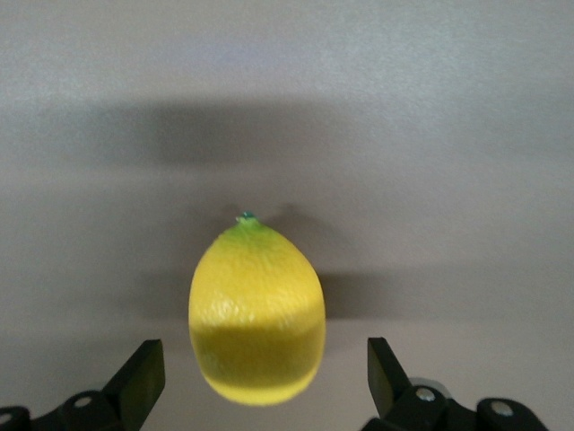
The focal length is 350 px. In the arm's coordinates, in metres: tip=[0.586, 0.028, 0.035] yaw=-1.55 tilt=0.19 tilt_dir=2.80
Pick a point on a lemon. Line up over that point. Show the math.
Lemon: pixel (257, 314)
Going straight down, the gripper lands at: (266, 343)
Error right in the image ≈ -0.002 m
Error up in the image ≈ 0.024 m
Image right, in the arm's axes = (cos(yaw), sin(yaw)) = (cos(-1.55), sin(-1.55)) = (0.021, -1.000)
Image up, in the arm's axes = (-sin(yaw), cos(yaw)) = (1.000, 0.021)
Move = error right * image right + error up * image up = -0.002 * (0.021, -1.000) + 0.024 * (1.000, 0.021) = (0.024, 0.003) m
New position = tip + move = (0.586, 0.028) + (0.024, 0.003) = (0.610, 0.031) m
Length of the move = sqrt(0.024^2 + 0.003^2) = 0.024 m
Lined up before the move (within 0.02 m)? 0.024 >= 0.02, so no
